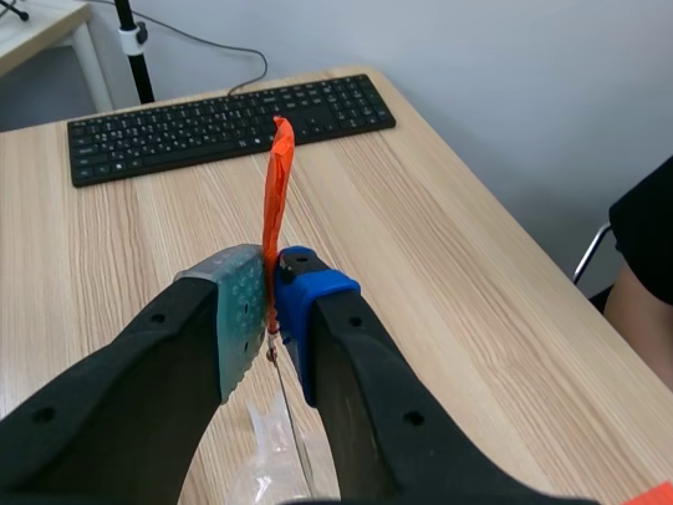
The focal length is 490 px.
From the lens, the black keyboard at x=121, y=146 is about 0.606m away.
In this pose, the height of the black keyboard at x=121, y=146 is 0.019m.
